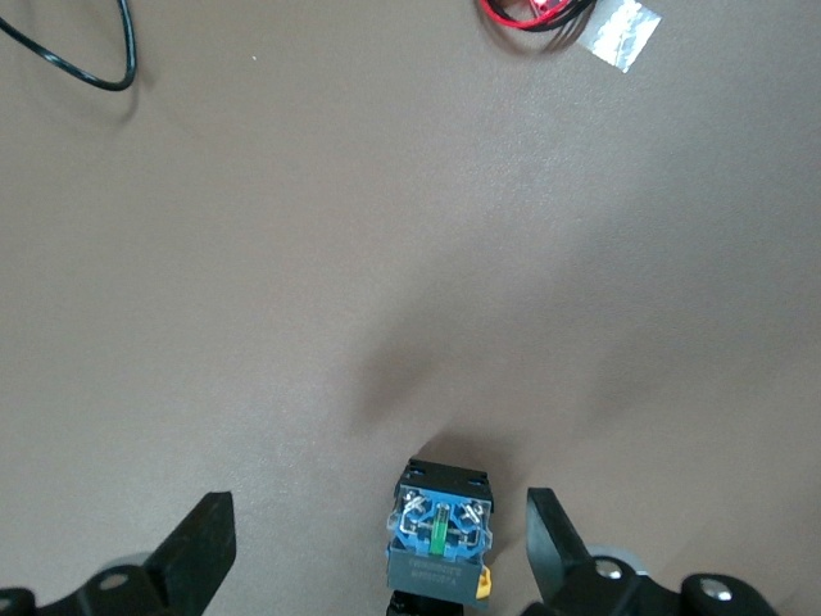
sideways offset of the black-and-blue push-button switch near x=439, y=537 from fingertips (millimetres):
19 to the right
